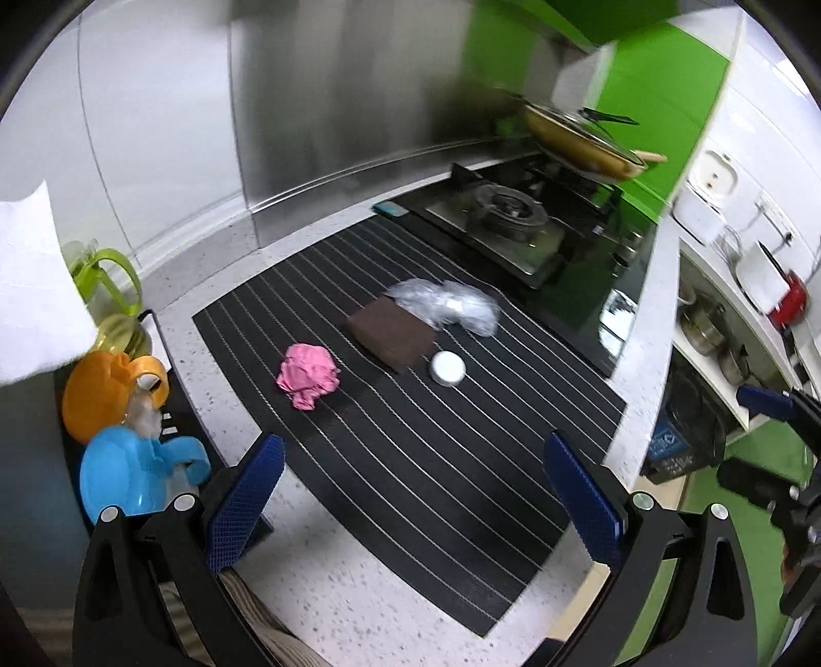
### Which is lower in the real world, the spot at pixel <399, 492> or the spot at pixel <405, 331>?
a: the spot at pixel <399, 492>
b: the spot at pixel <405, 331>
a

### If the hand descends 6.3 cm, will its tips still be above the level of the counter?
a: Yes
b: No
a

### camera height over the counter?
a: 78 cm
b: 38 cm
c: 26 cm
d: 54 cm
c

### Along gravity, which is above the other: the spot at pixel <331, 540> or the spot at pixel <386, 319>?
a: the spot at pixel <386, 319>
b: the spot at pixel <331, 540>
a

